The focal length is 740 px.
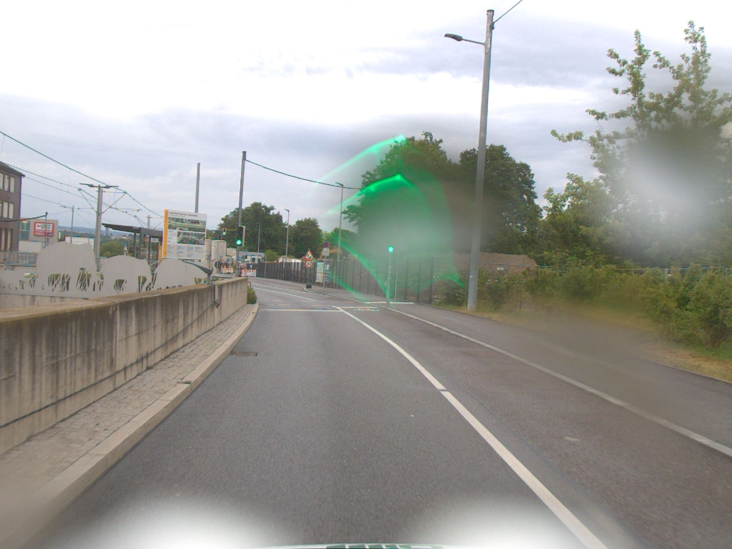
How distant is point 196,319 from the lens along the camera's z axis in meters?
13.9

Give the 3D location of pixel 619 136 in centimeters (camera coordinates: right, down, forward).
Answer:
(1122, -582, 3300)

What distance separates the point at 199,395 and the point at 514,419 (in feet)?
12.0

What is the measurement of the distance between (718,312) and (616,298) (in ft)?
14.0

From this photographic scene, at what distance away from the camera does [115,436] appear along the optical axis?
6047 mm

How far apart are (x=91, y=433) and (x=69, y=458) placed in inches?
30.9

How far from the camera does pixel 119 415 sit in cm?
681

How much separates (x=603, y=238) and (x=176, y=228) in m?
27.3

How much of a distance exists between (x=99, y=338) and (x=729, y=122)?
34333 mm

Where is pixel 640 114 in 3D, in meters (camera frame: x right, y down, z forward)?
(12.63, -7.00, 34.27)

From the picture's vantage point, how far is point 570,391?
9866mm

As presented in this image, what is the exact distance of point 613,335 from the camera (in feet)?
61.5

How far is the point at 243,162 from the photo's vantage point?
3352cm

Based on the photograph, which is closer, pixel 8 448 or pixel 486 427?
pixel 8 448

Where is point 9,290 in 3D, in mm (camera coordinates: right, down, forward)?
(-13611, 594, 27828)

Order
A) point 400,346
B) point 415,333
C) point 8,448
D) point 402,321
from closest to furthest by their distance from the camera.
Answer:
point 8,448 < point 400,346 < point 415,333 < point 402,321

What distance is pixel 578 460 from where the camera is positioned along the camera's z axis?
20.5ft

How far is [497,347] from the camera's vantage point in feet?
48.9

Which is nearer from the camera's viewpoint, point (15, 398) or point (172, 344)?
point (15, 398)

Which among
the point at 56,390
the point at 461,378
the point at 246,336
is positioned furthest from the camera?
the point at 246,336

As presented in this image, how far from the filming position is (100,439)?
19.5 ft

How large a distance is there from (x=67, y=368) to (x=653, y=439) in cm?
539

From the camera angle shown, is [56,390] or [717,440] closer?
[56,390]
